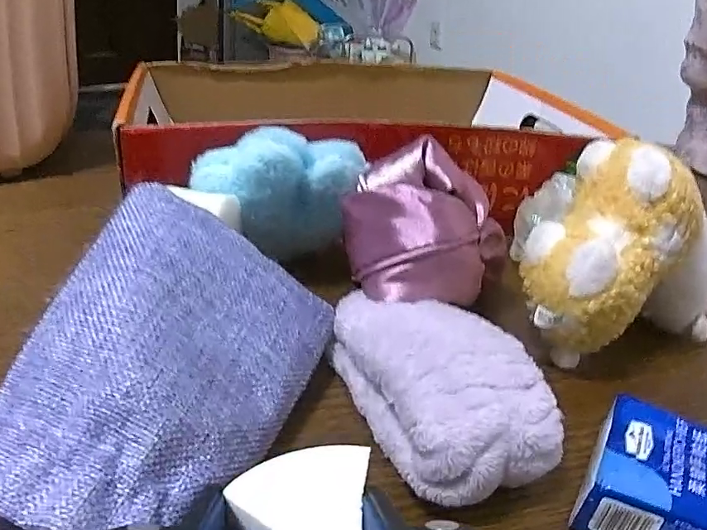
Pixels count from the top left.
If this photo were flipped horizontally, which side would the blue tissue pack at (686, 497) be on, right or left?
left

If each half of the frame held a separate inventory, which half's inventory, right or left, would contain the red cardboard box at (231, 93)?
left

